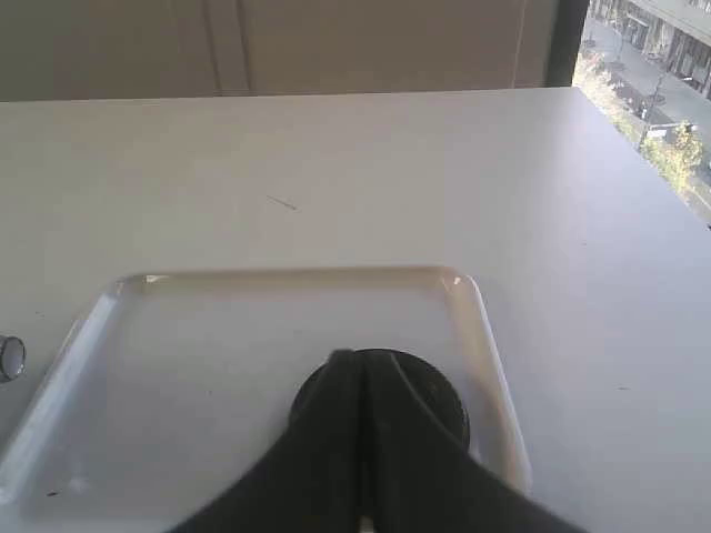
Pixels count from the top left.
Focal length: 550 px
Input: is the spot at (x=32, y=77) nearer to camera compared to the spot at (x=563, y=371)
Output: nope
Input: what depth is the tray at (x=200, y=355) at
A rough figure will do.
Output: approx. 34 centimeters
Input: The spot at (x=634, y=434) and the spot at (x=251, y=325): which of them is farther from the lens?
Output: the spot at (x=251, y=325)
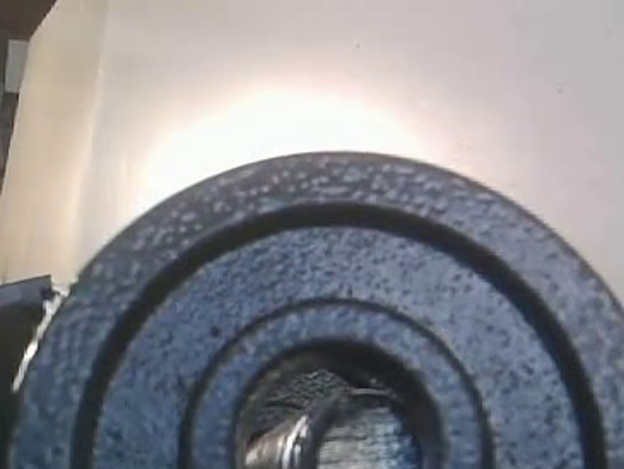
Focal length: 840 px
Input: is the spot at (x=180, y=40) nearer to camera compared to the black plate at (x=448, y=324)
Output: nope
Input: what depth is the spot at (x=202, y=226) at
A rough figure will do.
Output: approx. 10 centimeters
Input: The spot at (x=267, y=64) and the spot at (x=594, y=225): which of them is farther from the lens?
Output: the spot at (x=267, y=64)
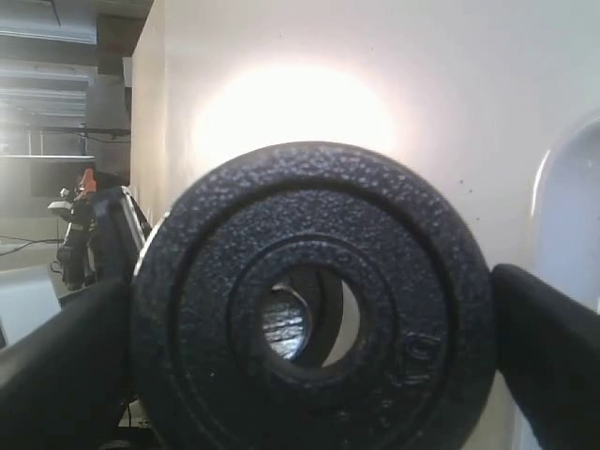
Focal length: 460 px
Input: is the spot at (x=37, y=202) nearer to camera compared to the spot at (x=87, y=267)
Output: nope
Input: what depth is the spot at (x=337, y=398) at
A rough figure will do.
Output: approx. 10 centimeters
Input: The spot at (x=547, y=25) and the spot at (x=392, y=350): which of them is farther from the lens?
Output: the spot at (x=547, y=25)
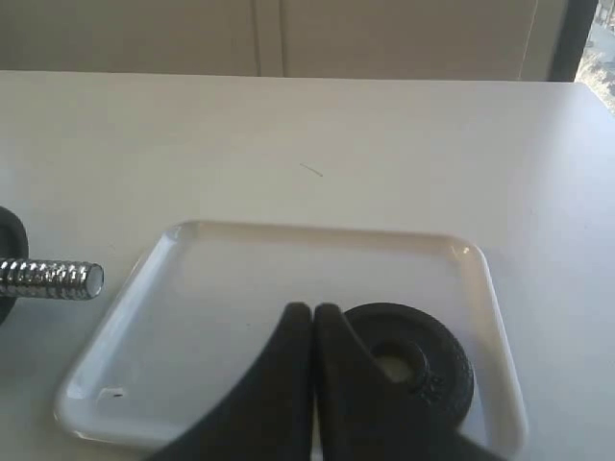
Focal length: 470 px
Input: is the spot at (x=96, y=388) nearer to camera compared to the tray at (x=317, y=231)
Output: yep
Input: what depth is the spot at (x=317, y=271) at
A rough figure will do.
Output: approx. 36 centimeters
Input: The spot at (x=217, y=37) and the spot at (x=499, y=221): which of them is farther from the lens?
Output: the spot at (x=217, y=37)
